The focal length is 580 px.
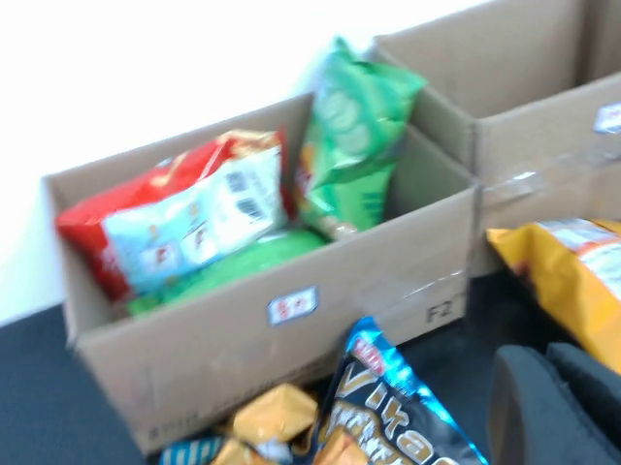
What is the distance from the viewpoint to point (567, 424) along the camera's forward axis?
81 millimetres

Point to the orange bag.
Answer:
(572, 266)

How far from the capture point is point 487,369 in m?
0.45

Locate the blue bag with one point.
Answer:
(388, 418)

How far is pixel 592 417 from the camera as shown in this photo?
91 mm

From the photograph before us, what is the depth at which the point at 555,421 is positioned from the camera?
0.270 feet

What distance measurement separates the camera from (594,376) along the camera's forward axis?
0.315 feet

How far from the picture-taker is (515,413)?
0.09 meters

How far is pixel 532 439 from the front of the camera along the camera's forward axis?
7.9 centimetres
